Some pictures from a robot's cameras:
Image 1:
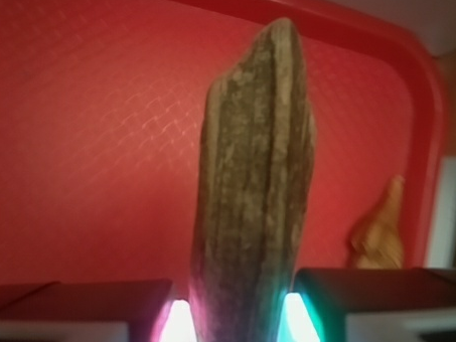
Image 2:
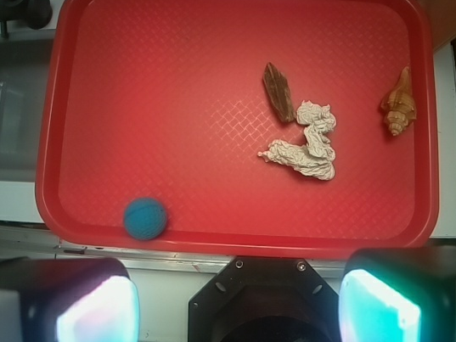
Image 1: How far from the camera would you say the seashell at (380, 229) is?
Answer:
Depth: 213mm.
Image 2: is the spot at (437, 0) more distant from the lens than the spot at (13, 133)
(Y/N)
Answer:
N
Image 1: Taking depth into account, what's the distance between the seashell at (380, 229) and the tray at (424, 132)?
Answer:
I'd say 78mm.
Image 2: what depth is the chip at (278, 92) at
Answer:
I'd estimate 287mm.
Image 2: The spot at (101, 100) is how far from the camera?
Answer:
Estimated at 308mm.
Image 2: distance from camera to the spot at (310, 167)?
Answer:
271mm or so.
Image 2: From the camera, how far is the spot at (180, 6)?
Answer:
315mm, roughly.
